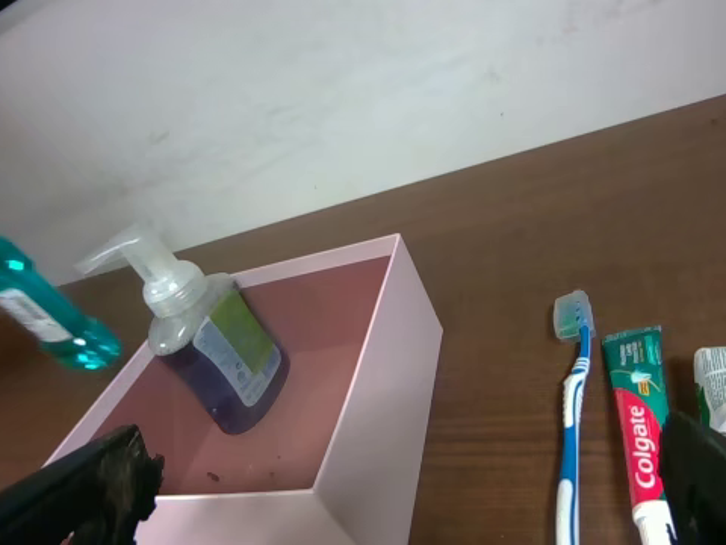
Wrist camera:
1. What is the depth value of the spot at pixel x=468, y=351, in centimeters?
35.2 cm
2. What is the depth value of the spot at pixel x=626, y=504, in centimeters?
22.4 cm
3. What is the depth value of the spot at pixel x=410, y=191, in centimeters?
63.2 cm
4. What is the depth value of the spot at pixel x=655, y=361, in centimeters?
26.3 cm
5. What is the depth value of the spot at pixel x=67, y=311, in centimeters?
41.6 cm
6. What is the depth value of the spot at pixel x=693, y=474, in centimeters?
7.5 cm
